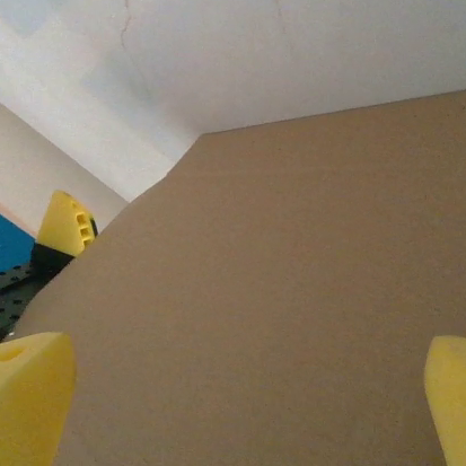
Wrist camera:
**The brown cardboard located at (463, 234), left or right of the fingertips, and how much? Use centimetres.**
Right by 7.5 centimetres.

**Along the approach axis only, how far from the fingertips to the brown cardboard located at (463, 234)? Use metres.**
0.065 metres.

